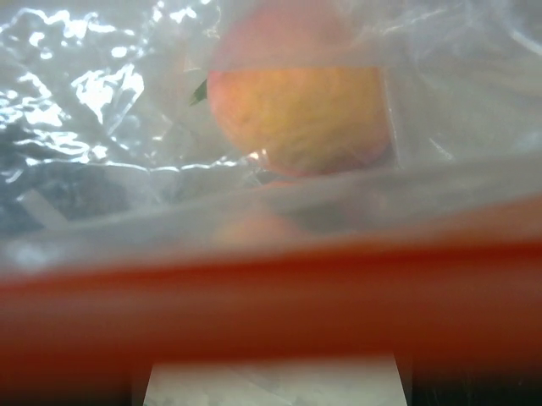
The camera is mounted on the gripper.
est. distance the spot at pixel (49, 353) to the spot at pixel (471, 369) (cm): 9
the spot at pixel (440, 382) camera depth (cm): 9
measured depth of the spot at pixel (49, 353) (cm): 7
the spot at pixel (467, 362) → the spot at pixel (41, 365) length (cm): 9
